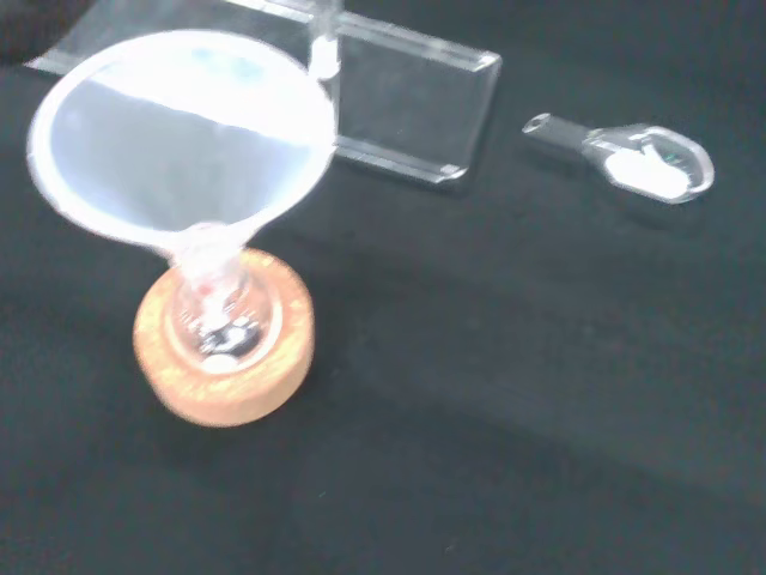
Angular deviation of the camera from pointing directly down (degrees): 28
